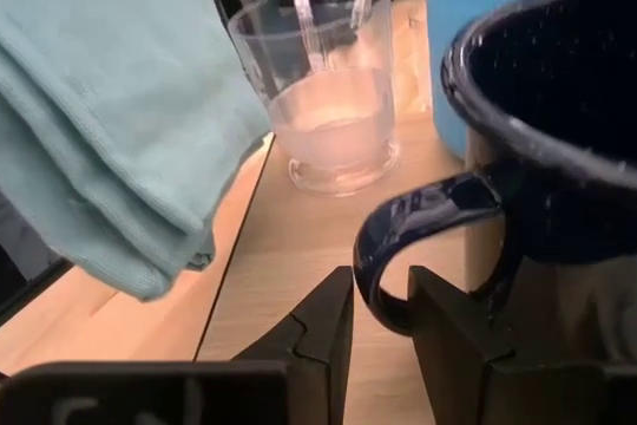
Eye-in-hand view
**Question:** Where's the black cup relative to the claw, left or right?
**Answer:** My answer: right.

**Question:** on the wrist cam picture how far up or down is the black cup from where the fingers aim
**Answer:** 5.3 cm up relative to the gripper axis.

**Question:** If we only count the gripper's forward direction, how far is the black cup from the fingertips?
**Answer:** About 3.3 cm.

